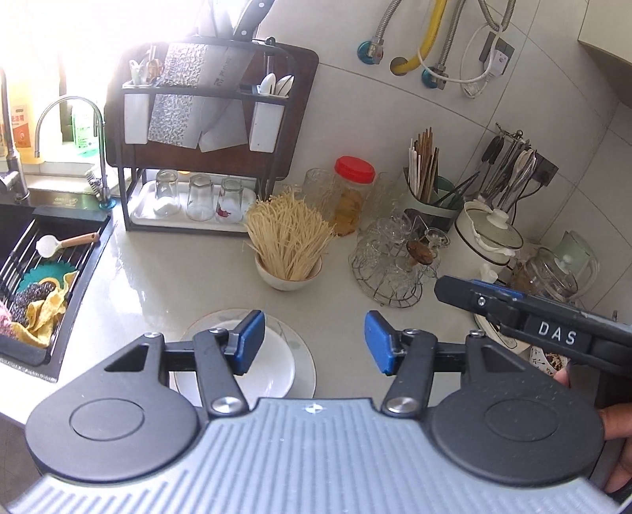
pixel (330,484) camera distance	37 millimetres
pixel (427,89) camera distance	575 millimetres
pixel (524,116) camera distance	629 millimetres
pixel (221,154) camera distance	539 millimetres
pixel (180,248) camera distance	526 millimetres
